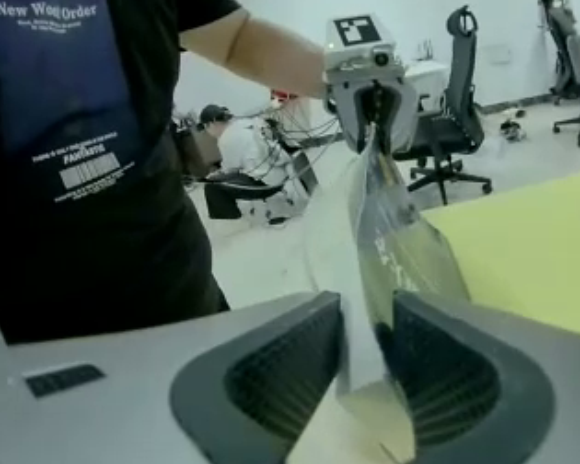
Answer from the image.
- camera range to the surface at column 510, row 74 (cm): 213.4
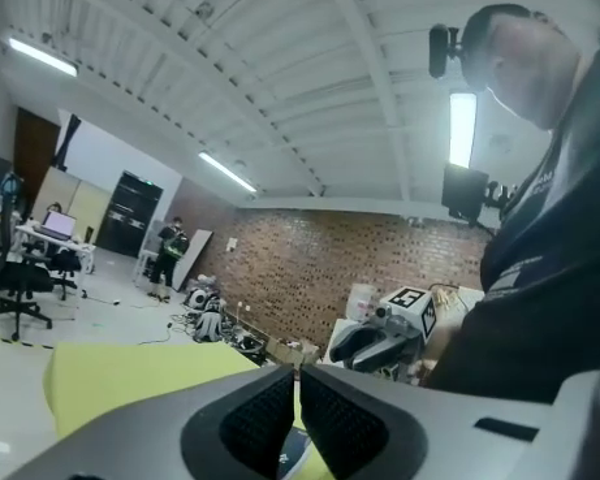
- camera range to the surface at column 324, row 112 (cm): 205.3
